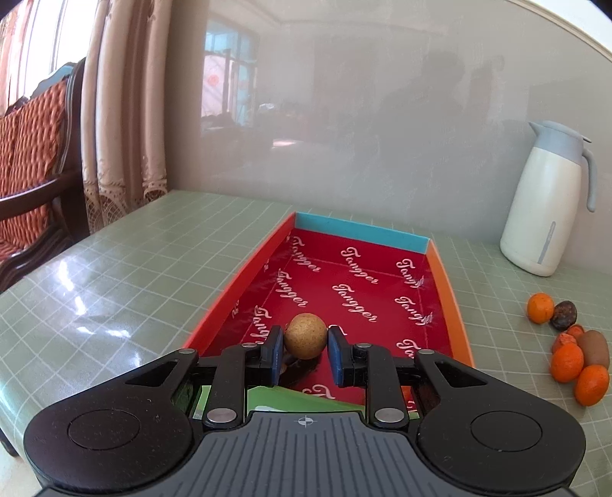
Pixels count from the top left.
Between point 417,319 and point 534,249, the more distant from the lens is point 534,249.
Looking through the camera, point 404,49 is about 39.1 centimeters away.
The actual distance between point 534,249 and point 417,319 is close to 30.0 centimeters.
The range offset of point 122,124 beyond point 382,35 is 8.4 centimeters.
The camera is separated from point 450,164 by 46.7 centimeters.
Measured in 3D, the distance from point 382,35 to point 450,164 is 28.1 centimeters.
